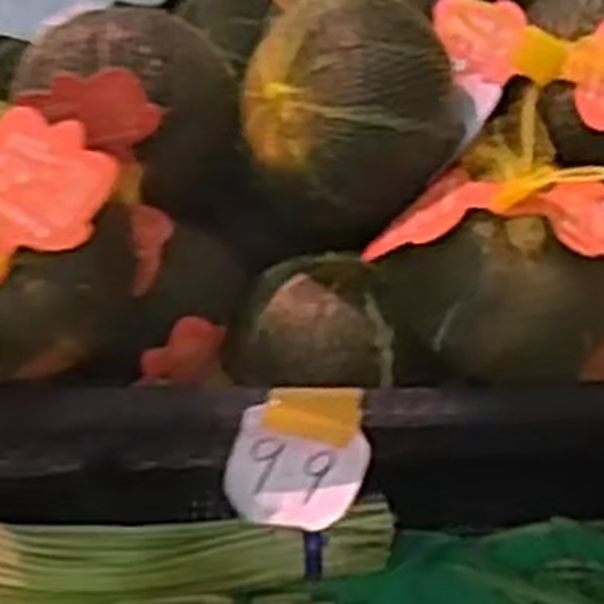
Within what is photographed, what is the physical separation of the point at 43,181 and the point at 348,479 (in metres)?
0.184

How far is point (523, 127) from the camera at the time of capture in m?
0.545

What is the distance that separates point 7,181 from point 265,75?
0.445ft

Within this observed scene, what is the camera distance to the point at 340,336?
0.553 meters

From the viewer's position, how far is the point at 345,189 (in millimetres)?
535

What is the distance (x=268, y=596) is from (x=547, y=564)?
0.208 m

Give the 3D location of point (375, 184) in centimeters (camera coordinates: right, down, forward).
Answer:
(3.3, -5.2, 53.4)

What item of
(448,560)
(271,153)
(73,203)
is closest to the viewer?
(73,203)

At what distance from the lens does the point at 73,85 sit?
0.525m

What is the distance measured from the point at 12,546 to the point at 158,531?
94 mm

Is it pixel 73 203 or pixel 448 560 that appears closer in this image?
pixel 73 203

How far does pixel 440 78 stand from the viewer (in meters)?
0.534

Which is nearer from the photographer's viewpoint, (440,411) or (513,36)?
(440,411)

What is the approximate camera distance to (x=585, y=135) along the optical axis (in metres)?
0.568

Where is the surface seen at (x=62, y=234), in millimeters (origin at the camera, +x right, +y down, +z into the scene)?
(-97, -27, 478)

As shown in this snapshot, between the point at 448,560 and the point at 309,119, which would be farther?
the point at 448,560

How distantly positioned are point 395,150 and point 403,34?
5.1cm

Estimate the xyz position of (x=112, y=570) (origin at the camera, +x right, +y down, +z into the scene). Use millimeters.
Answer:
(-121, 172, 761)

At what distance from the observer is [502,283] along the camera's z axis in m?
0.503

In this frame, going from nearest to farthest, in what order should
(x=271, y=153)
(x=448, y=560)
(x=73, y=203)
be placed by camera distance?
1. (x=73, y=203)
2. (x=271, y=153)
3. (x=448, y=560)

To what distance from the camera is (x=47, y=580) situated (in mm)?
756

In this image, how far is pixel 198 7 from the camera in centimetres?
73.6

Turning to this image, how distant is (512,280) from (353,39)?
124 mm
